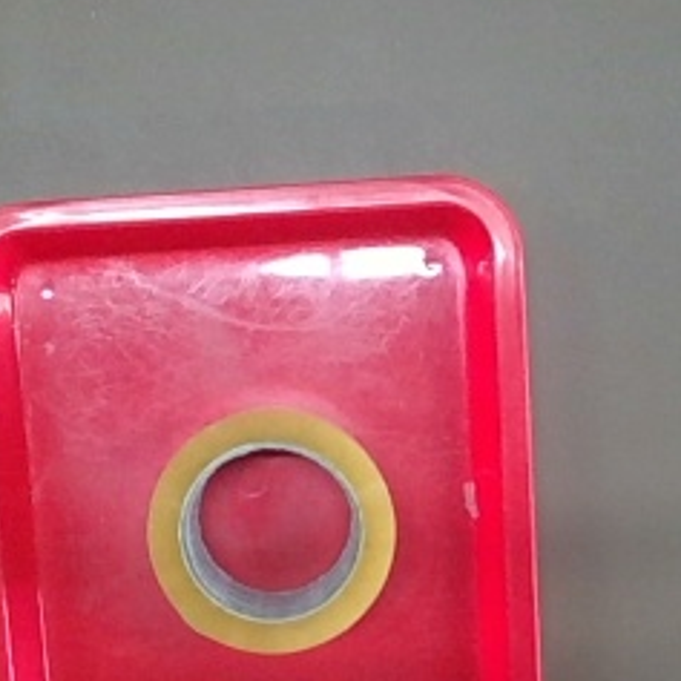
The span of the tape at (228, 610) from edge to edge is 11.2 centimeters.
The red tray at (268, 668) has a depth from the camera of 56.0 centimeters.
